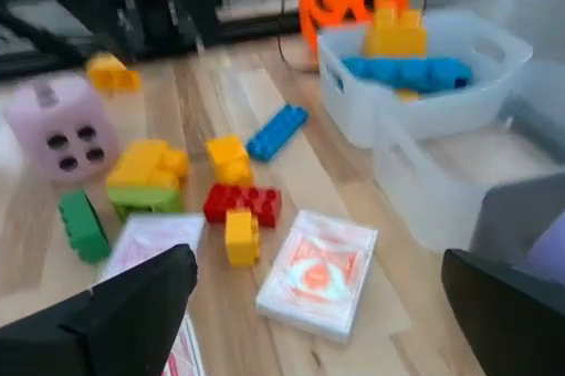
Relative to the jaws, the side-to-side position of the small yellow block near 242,239 is 4.3 centimeters to the left.
The approach depth from the fingertips to the small yellow block near 242,239 is about 14.6 centimeters.
The gap from the gripper tips to the card near 313,285 is around 15.0 centimeters.
